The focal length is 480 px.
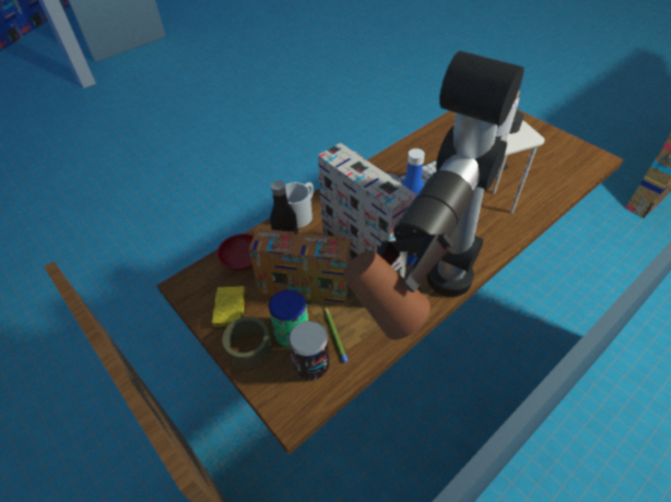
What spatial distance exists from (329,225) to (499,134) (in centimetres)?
40.8

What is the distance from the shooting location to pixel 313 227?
47.97 inches

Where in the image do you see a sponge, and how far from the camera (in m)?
(228,306), 1.036 m

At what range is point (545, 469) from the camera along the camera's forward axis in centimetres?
152.6

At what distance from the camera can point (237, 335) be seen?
100.8 centimetres

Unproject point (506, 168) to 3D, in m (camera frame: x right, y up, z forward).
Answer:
(0.485, 0.234, 1.352)

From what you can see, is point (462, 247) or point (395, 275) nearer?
point (395, 275)

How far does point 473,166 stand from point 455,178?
47 millimetres

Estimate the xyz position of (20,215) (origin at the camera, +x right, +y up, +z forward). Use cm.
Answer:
(-156.2, 17.6, 235.2)

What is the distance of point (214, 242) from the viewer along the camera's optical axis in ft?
7.226

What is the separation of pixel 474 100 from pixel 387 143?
209.5 centimetres

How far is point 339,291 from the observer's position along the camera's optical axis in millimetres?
1026

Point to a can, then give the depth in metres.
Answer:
(286, 313), 0.918 metres

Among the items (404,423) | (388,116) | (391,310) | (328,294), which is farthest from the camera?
(388,116)

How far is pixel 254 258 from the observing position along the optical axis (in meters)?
0.984

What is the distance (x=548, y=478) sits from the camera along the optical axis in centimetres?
150.9

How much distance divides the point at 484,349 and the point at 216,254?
1.151 meters

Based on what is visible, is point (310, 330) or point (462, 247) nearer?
point (310, 330)

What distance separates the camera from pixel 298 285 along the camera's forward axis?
1032 mm
